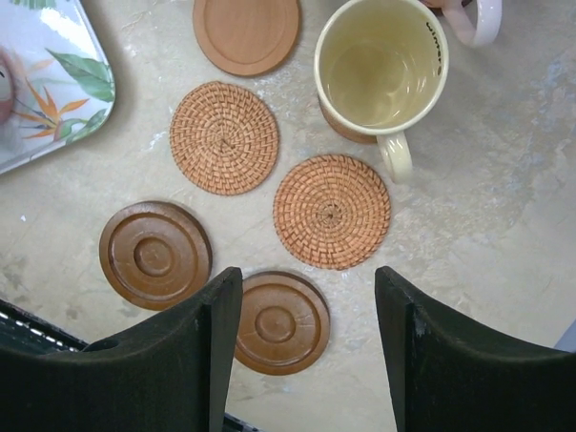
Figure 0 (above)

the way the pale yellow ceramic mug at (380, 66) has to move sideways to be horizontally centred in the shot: left.
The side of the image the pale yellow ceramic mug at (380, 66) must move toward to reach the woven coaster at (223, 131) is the left.
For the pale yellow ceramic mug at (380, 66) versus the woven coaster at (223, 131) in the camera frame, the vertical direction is up.
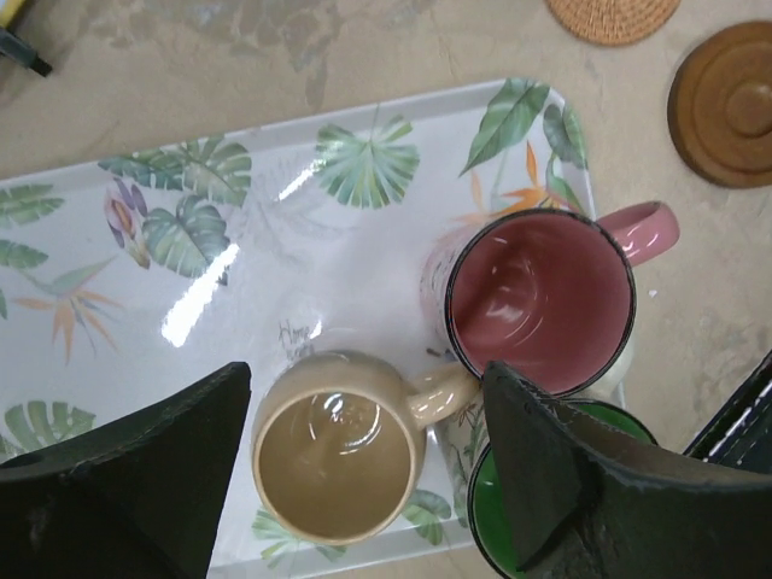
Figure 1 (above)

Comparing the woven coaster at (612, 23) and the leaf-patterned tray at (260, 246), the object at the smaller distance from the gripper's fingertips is the leaf-patterned tray.
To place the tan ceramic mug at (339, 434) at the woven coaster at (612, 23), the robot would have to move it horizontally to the right in the image.
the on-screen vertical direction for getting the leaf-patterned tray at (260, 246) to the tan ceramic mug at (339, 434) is down
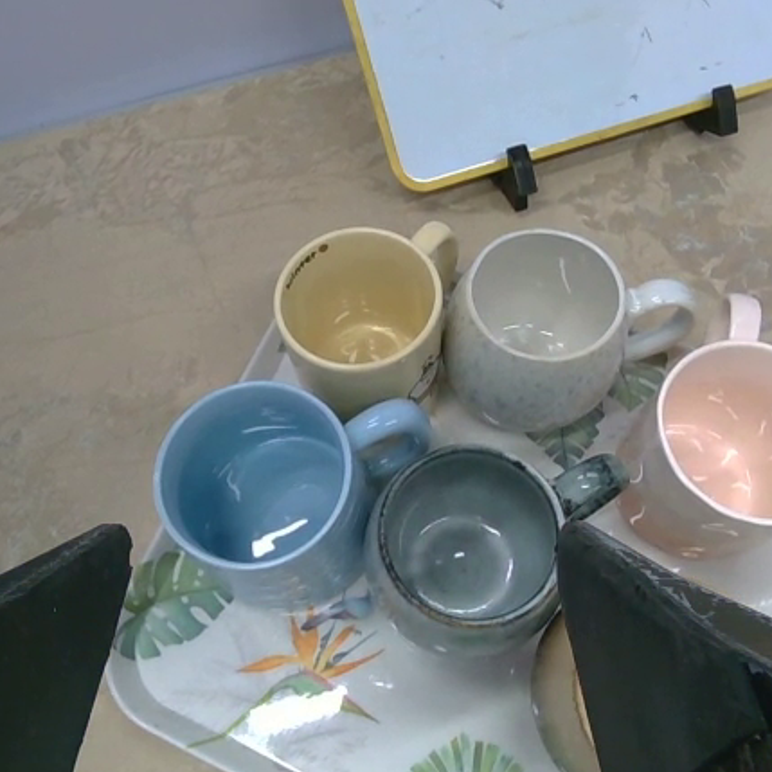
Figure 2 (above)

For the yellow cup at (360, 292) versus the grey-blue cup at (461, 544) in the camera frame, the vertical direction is up.
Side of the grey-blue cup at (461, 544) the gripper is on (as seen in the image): left
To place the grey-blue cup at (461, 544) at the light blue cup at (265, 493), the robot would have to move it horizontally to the left in the image.
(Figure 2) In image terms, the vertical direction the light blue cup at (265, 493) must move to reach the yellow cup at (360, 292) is up.
